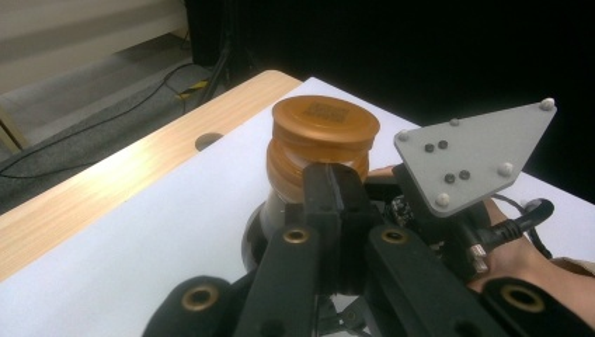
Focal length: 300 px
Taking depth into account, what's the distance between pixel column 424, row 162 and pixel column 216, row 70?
About 59.5 inches.
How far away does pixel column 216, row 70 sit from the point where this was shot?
About 59.4 inches.
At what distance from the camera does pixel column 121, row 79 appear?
About 67.3 inches.
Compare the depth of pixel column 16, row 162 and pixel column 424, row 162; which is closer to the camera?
Pixel column 424, row 162.
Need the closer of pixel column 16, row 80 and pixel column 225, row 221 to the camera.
Pixel column 225, row 221.
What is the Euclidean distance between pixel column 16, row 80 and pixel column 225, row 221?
About 53.0 inches.
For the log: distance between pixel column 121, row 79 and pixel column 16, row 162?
About 27.2 inches.
